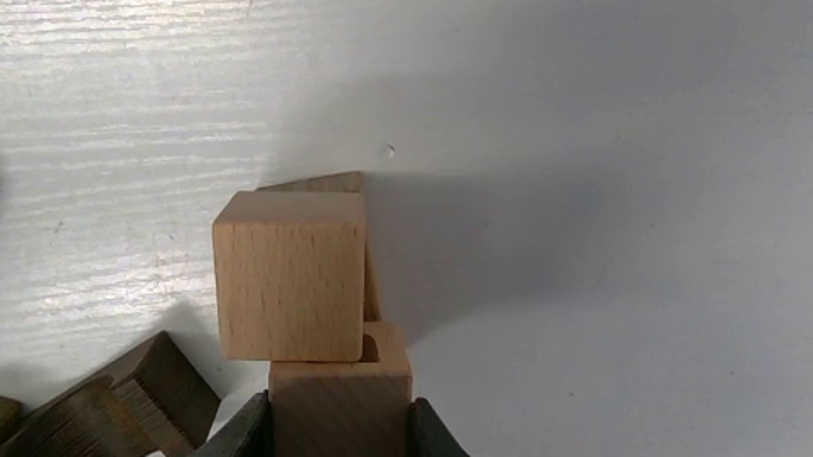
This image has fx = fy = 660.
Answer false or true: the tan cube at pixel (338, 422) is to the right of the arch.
true
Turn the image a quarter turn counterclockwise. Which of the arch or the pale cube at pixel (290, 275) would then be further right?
the arch
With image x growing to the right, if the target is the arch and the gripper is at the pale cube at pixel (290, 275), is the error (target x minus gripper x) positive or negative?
negative
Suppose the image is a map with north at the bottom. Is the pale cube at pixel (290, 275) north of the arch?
no
